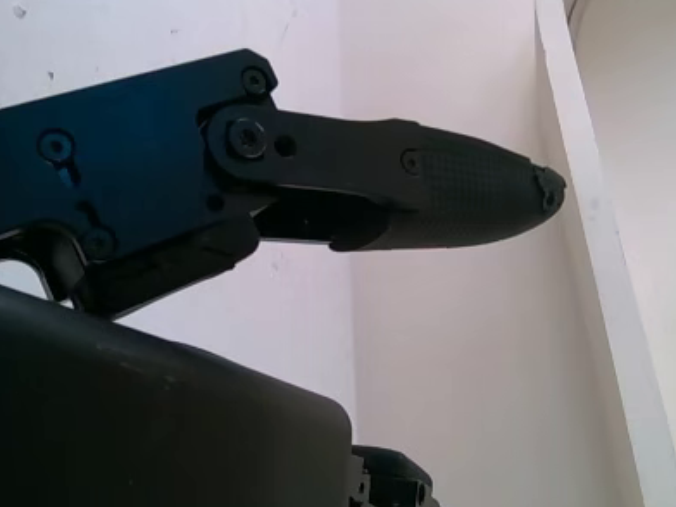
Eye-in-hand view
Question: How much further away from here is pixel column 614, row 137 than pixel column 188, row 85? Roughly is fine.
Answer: 87 centimeters

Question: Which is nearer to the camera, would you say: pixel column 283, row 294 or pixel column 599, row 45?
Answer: pixel column 283, row 294

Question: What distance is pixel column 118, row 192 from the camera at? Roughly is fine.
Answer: 8 centimeters

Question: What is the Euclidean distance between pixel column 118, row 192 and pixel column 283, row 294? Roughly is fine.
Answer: 43 centimeters

